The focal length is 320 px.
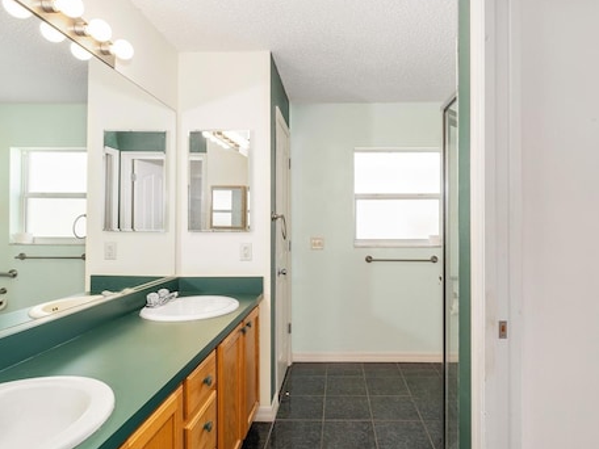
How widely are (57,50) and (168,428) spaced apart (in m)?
1.45

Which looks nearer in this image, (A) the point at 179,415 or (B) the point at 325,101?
(A) the point at 179,415

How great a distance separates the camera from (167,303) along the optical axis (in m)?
1.94

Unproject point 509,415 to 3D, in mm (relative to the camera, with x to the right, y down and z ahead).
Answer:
(608, 552, 862)

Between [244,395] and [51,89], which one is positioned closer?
[51,89]

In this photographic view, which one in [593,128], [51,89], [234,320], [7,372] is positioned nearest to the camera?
[593,128]

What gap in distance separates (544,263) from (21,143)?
1.67 metres

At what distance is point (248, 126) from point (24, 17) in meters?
1.15

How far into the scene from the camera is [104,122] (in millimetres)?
1566

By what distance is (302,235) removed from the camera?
307cm

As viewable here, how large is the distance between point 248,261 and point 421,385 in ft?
5.56

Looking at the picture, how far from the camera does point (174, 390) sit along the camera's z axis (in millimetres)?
1075

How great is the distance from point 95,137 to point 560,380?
6.34 ft

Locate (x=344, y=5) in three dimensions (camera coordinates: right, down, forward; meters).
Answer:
(0.25, -1.16, 1.71)

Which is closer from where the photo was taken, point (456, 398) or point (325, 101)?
point (456, 398)

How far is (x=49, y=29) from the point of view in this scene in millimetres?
1341

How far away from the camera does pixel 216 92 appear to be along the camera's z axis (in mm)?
2247

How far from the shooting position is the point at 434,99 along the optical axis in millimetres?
2866

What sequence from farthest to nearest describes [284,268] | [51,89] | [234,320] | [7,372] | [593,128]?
1. [284,268]
2. [234,320]
3. [51,89]
4. [7,372]
5. [593,128]

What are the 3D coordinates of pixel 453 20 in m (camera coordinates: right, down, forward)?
(0.90, -1.17, 1.78)

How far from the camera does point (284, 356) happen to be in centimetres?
276

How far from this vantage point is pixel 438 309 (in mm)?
2873

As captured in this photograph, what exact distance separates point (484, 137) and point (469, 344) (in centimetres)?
66
